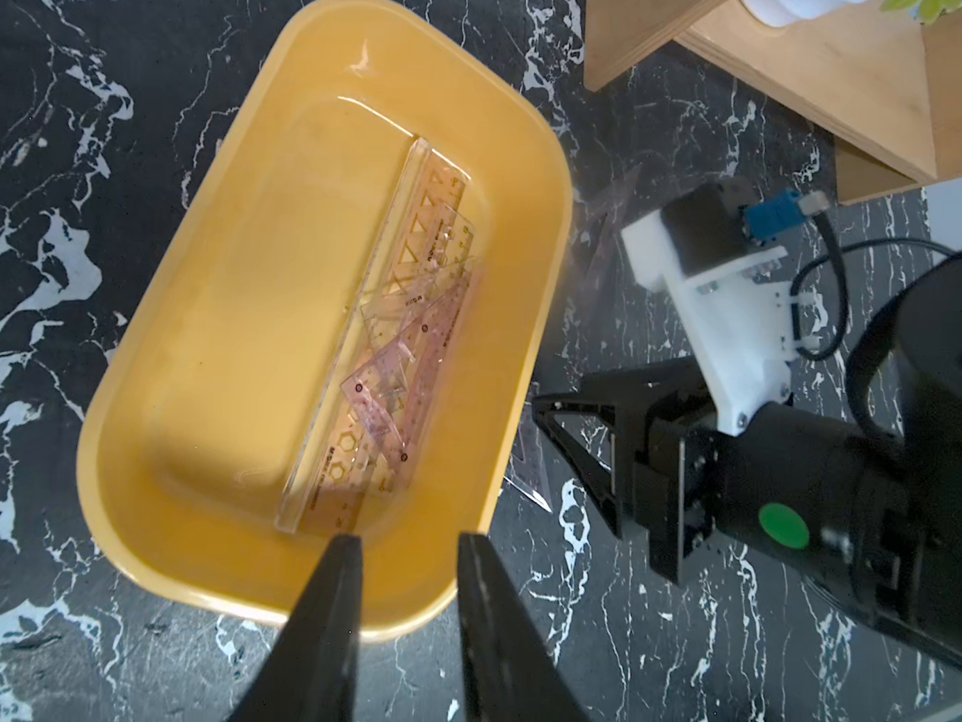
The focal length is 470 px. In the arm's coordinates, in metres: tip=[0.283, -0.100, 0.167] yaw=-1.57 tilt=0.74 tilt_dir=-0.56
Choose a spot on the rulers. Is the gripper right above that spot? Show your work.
Rulers: pixel (396, 335)
Where the gripper would land: (414, 559)
Error right in the picture ~ 0.060 m, after correcting for the viewing angle (in raw pixels, the point is left of the landing spot)
Error up in the picture ~ 0.052 m
Picture right, in the arm's axes = (cos(yaw), sin(yaw)) = (cos(-1.57), sin(-1.57)) = (0.001, -1.000)
Picture up, in the arm's axes = (-sin(yaw), cos(yaw)) = (1.000, 0.001)
Move = error right * picture right + error up * picture up = 0.060 * (0.001, -1.000) + 0.052 * (1.000, 0.001) = (0.052, -0.060) m
New position = tip + move = (0.283, -0.100) + (0.052, -0.060) = (0.335, -0.160) m
Distance to move = sqrt(0.052**2 + (-0.060)**2) = 0.079 m
Lined up (within 0.02 m)? 0.079 >= 0.02, so no
